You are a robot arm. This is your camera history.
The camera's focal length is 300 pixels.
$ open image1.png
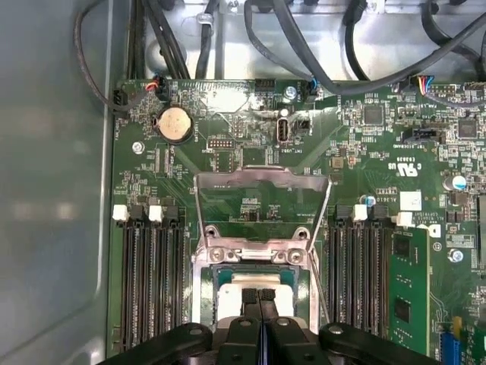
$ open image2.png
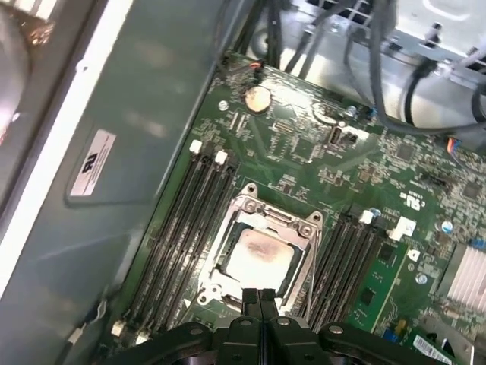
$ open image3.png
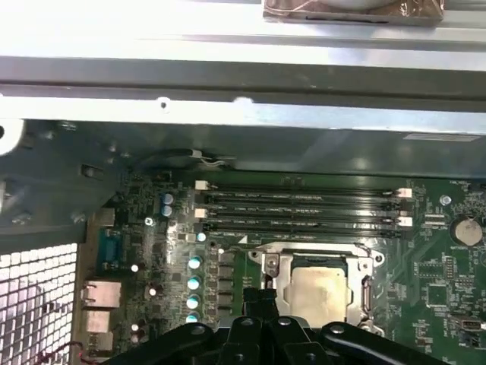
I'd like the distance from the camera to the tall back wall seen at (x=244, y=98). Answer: 8.6 cm
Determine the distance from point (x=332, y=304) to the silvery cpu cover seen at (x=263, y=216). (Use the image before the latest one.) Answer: 8.6 cm
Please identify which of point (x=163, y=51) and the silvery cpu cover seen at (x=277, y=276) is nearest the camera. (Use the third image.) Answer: the silvery cpu cover seen at (x=277, y=276)
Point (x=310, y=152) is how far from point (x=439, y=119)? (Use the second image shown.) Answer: 11.4 cm
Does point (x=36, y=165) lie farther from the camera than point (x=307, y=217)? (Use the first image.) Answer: no
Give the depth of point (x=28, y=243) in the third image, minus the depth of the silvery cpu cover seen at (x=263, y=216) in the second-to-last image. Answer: -8.2 cm
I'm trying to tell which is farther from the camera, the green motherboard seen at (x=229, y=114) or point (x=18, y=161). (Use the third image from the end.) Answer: the green motherboard seen at (x=229, y=114)
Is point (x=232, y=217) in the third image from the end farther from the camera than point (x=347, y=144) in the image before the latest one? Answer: no
